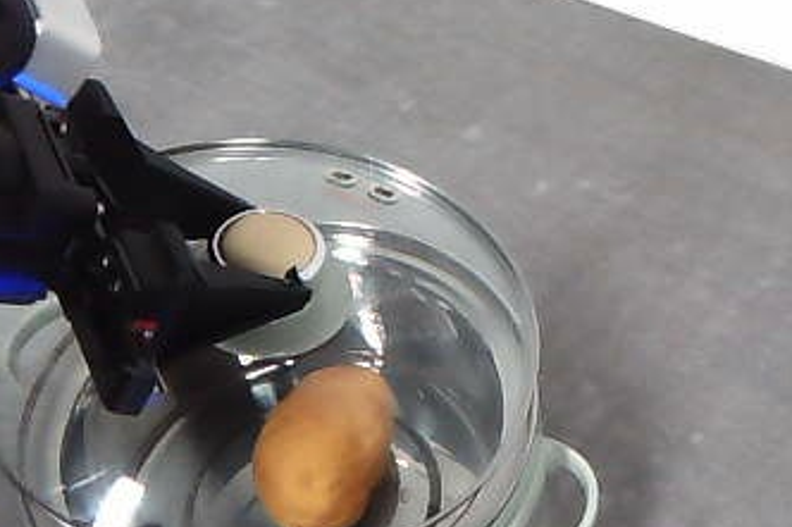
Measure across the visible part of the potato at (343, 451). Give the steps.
True size ~ 6.7 cm
Edges: (254, 451), (392, 451)
Size in the image = 392 - 254 = 138 px
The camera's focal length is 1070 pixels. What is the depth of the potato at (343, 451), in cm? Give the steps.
Distance from the camera = focal length * true size / size in the image = 1070 * 6.7 / 138 = 51.9 cm
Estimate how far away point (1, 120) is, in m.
0.369
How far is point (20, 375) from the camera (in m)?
0.503
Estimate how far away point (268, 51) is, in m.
0.900
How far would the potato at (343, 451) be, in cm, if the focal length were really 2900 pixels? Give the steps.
Distance from the camera = focal length * true size / size in the image = 2900 * 6.7 / 138 = 140.8 cm
